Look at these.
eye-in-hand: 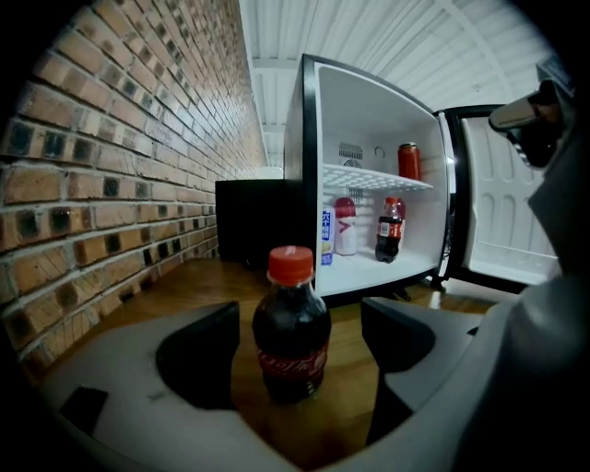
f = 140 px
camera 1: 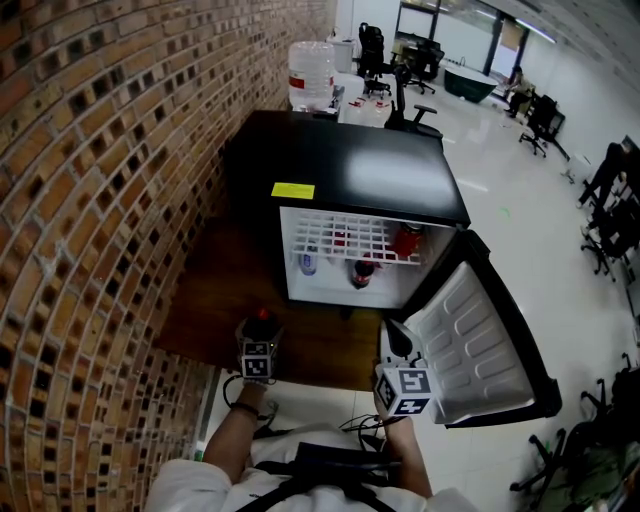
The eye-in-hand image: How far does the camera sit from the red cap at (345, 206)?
35.1cm
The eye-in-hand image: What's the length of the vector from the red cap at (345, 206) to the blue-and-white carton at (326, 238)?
11.8cm
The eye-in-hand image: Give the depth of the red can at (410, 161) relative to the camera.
28.2cm
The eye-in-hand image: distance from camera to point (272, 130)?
241.2cm
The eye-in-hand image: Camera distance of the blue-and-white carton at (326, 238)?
29.2cm
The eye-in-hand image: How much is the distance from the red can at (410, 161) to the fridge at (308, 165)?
31.8cm
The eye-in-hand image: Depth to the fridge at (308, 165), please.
18.2cm
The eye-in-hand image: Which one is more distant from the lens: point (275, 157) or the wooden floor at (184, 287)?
point (275, 157)
